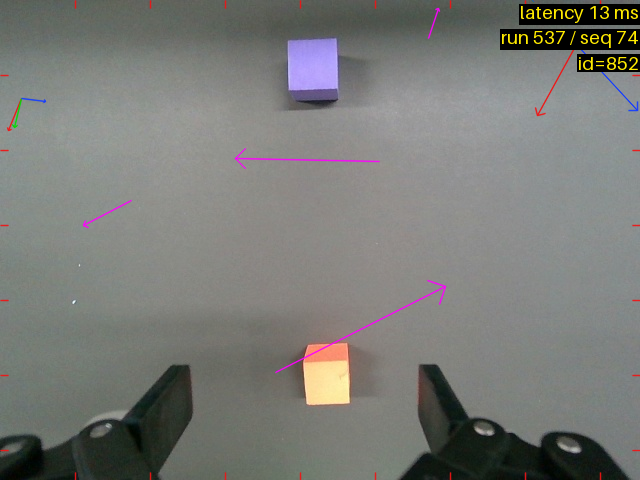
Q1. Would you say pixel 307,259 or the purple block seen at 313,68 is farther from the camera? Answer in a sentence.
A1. Pixel 307,259 lies farther out.

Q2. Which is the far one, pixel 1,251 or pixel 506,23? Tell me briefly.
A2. Pixel 1,251.

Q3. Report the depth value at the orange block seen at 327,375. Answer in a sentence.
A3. I'd estimate 53.5 centimeters.

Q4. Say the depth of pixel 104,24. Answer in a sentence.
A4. It's 54.3 centimeters away.

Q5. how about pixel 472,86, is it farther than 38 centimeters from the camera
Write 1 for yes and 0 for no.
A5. 1

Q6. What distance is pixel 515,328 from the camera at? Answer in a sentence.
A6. Pixel 515,328 sits about 55.9 centimeters away.

